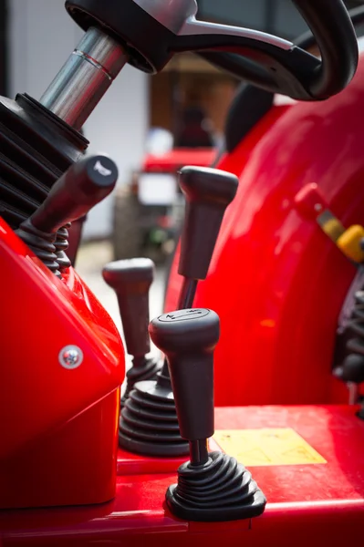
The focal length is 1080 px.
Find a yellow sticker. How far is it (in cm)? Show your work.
Location: (267, 447)
Endpoints: (213, 438), (326, 460)
Size in pixels = sqrt((326 - 213)**2 + (460 - 438)**2) = 115 px
Real size ~ 11.2 cm
Distance = focal length * real size / size in pixels = 1080 * 11.2 / 115 = 105.2 cm
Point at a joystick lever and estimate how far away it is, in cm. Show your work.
Location: (195, 260)
Endpoints: (149, 454), (214, 170)
Size in pixels = sqrt((214 - 149)**2 + (454 - 170)**2) = 291 px
Real size ~ 26.4 cm
Distance = focal length * real size / size in pixels = 1080 * 26.4 / 291 = 98.0 cm
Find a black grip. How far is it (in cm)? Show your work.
Location: (190, 366)
Endpoints: (183, 310), (198, 439)
Size in pixels = sqrt((198 - 183)**2 + (439 - 310)**2) = 130 px
Real size ~ 10.4 cm
Distance = focal length * real size / size in pixels = 1080 * 10.4 / 130 = 86.4 cm
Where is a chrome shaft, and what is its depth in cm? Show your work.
Location: (85, 77)
Endpoints: (59, 117), (111, 37)
Size in pixels = sqrt((111 - 59)**2 + (117 - 37)**2) = 95 px
Real size ~ 8.1 cm
Distance = focal length * real size / size in pixels = 1080 * 8.1 / 95 = 92.1 cm
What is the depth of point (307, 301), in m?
1.29
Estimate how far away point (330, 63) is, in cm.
90.9
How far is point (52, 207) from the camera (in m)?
0.82
